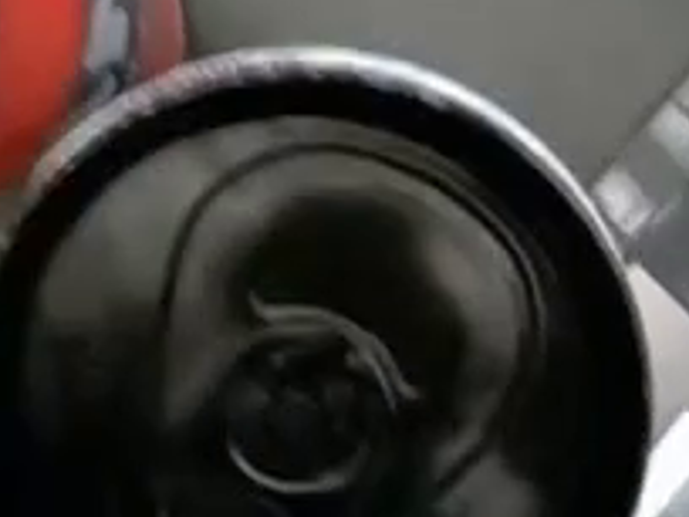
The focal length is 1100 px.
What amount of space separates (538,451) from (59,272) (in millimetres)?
49

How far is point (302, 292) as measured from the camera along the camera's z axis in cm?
10.8

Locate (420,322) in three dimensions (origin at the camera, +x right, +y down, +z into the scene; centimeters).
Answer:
(0.7, 0.6, 10.9)

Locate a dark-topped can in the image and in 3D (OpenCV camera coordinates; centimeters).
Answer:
(309, 390), at (-0.4, 1.3, 10.9)

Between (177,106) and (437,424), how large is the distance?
41 millimetres

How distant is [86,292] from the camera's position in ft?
0.335

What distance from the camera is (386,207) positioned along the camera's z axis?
104 millimetres

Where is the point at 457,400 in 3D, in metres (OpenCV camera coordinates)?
(0.011, 0.014, 0.110)

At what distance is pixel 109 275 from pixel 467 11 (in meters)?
0.152

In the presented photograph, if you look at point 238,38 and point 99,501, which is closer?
point 99,501

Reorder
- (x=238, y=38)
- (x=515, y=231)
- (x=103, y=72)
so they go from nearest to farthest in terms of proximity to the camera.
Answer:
(x=515, y=231) < (x=103, y=72) < (x=238, y=38)

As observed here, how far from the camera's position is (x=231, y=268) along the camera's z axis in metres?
0.106

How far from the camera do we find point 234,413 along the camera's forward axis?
10.9 centimetres

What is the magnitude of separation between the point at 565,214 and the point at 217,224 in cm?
3.2

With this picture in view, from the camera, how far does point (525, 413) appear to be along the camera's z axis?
108mm

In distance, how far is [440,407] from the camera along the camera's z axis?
110mm

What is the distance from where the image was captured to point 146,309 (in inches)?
4.13

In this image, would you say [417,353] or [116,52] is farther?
[116,52]
